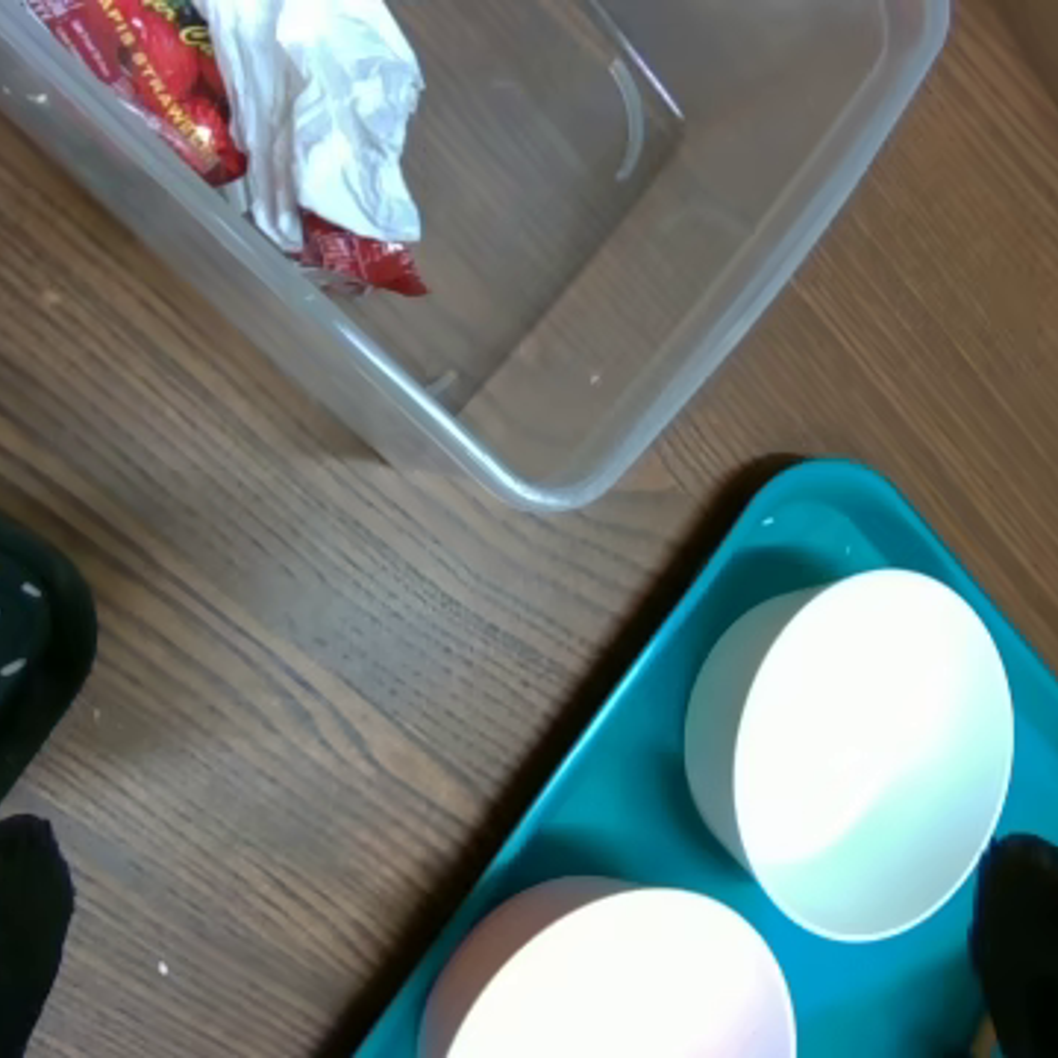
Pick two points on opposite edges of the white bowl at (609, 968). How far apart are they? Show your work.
Actual size ≈ 10.1 cm
Edges: (445, 968), (777, 968)
Apparent size = 777 - 445 = 332 px
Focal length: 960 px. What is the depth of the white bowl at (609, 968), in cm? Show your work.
Depth = focal length * actual size / apparent size = 960 * 10.1 / 332 = 29.2 cm
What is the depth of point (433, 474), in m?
0.292
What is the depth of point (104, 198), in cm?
24.6
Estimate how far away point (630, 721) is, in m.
0.321
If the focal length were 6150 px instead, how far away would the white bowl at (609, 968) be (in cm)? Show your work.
Depth = focal length * actual size / apparent size = 6150 * 10.1 / 332 = 187.1 cm
